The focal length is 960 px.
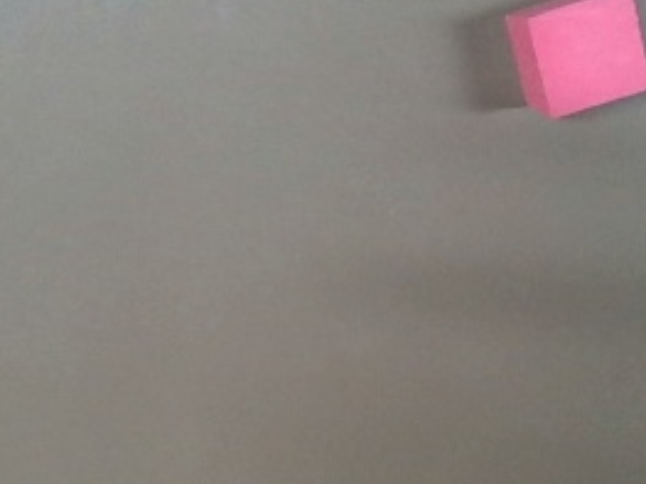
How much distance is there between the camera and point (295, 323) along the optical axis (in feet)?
2.086

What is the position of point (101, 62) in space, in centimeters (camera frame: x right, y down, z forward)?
(-13.9, -11.3, 58.9)

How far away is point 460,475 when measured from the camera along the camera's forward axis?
667 millimetres

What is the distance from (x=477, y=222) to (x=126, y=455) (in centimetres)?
28.9

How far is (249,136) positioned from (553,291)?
0.224m

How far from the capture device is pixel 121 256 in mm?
622

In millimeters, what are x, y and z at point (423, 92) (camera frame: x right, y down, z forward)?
(63, -94, 597)

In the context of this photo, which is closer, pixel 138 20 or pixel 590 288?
pixel 138 20

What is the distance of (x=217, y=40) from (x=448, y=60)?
0.144 metres

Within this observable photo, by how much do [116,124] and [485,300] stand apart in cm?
26.6

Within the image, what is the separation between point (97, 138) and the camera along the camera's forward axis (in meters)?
0.602

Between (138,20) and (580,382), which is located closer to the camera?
(138,20)

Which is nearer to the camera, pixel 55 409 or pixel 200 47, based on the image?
pixel 200 47

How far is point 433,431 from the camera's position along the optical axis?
25.89 inches

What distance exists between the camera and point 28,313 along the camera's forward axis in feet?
2.073

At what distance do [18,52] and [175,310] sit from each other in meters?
0.194

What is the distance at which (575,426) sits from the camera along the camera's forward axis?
658 mm

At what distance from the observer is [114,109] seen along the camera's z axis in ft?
1.960

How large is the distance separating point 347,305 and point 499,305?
10.0cm

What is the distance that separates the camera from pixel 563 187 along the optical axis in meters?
0.614

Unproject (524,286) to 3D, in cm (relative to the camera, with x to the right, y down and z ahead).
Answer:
(13.2, 2.9, 63.2)
